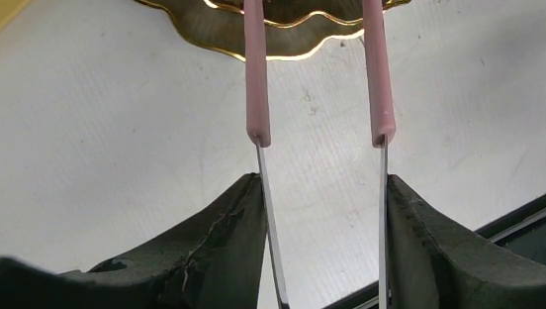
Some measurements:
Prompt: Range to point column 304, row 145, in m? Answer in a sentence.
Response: In camera coordinates, point column 304, row 145 has a depth of 0.377 metres.

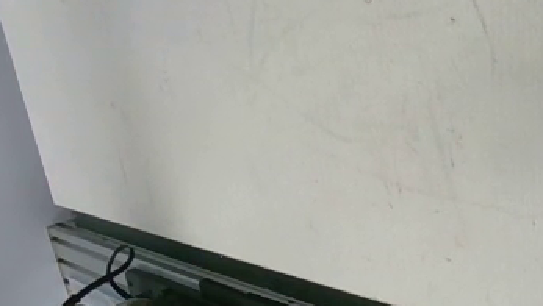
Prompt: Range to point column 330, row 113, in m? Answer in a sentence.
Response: In camera coordinates, point column 330, row 113 has a depth of 0.422 metres.

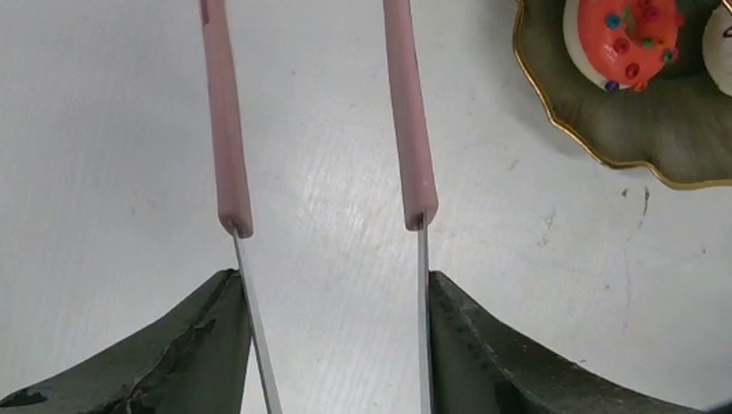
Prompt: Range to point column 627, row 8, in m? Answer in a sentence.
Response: In camera coordinates, point column 627, row 8 has a depth of 0.327 metres.

